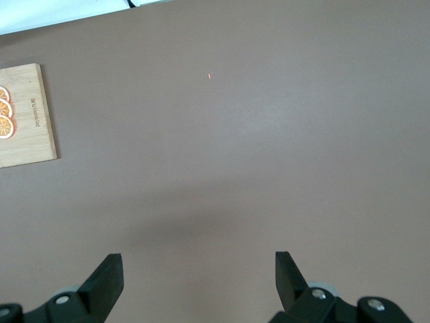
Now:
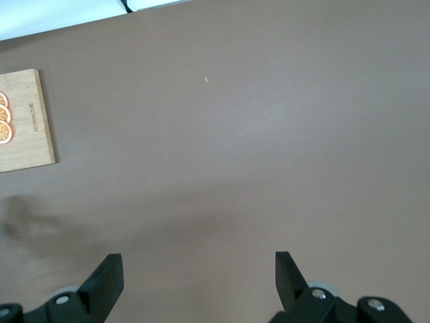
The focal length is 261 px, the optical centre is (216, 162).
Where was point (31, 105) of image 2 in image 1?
[33, 100]
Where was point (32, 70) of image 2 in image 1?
[34, 65]
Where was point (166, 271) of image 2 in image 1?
[168, 267]
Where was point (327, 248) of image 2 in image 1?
[328, 246]
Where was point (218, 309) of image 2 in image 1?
[218, 306]
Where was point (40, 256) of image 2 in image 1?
[41, 251]
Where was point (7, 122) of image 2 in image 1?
[9, 117]
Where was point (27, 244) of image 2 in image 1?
[28, 239]
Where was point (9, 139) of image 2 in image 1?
[10, 134]
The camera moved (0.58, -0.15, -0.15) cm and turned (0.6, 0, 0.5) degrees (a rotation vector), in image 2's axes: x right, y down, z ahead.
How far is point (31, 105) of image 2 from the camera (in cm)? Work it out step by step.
Match in image 1: (33, 100)
Lens distortion: small
Without the rotation = (33, 100) rotated by (-0.6, 0, -0.5) degrees = (33, 104)
Shift in x = 33 - 31 = 2 px, too small to triangulate
Depth by eye: about 63.8 cm
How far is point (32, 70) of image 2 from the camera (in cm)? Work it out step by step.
Match in image 1: (34, 65)
Lens distortion: small
Without the rotation = (34, 65) rotated by (-0.6, 0, -0.5) degrees = (34, 70)
Shift in x = 34 - 32 = 2 px, too small to triangulate
Depth by eye: about 63.6 cm
